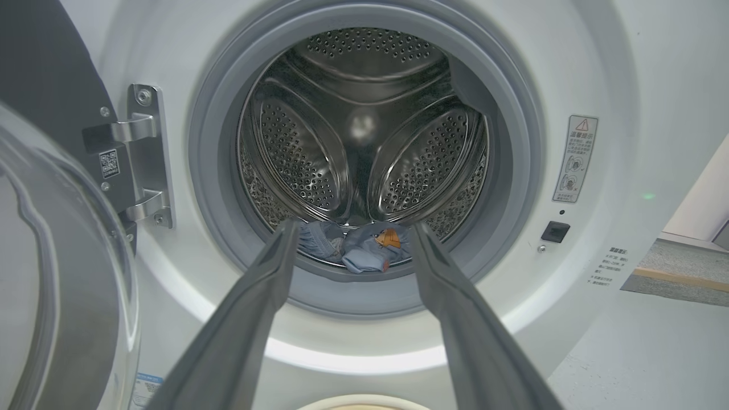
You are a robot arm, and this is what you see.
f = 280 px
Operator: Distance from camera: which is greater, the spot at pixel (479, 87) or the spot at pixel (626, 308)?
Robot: The spot at pixel (626, 308)
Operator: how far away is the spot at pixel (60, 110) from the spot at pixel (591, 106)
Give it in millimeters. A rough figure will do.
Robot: Approx. 394 millimetres
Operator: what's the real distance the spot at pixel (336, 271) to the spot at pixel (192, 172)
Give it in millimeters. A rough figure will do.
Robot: Approx. 222 millimetres
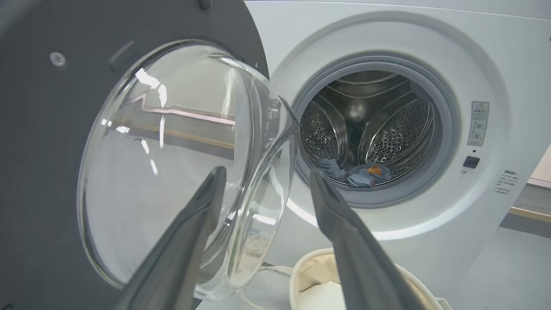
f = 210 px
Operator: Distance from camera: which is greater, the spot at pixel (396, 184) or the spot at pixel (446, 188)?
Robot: The spot at pixel (396, 184)
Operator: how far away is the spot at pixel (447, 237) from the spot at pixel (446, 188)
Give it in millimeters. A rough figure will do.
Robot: Approx. 115 millimetres
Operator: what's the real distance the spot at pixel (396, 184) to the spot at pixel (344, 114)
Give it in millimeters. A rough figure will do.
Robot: Approx. 345 millimetres
